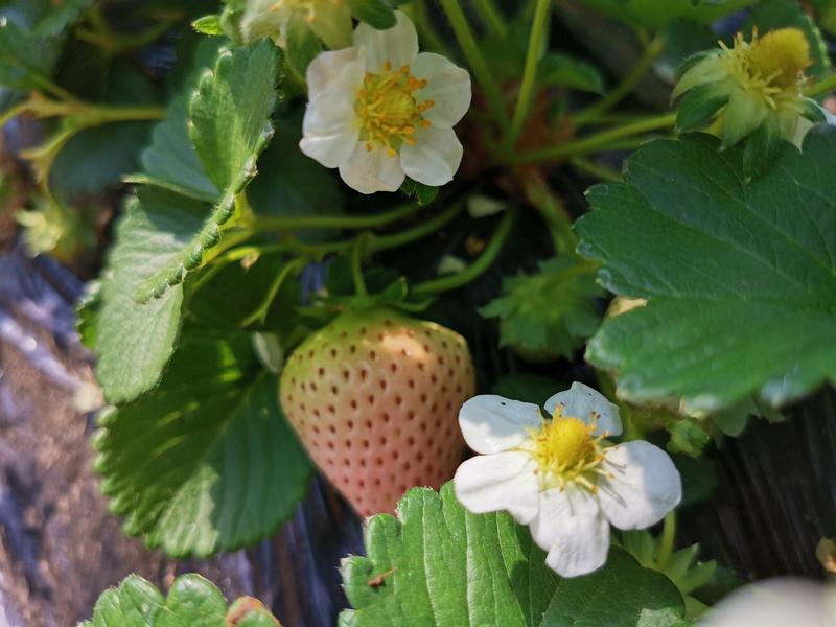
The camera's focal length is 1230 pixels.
Depth estimate for the white strawberry flower at [562, 474], please. Report lengths in centimeters. Round it. -> 18 cm, roughly.
Measure the unripe strawberry at [378, 404] to the strawberry leaf at [224, 145], straight line. Report lengths in centimeters. Round it. -> About 5 cm apart.
Quick one: depth of the unripe strawberry at [378, 404] (centimeters)? Round it. -> Around 21 cm.
Estimate the distance from the camera to the strawberry leaf at [224, 145]. Report lengths in centimeters. Round it. -> The camera is 20 cm from the strawberry leaf at [224, 145].
Tell me by how much pixel [77, 126] is farther from the camera than pixel [323, 19]. Report lengths in centimeters. Round it. -> 9 cm behind.
Pixel [647, 513] and pixel [440, 250]: which one is nearer to the camera? -> Pixel [647, 513] is in front.
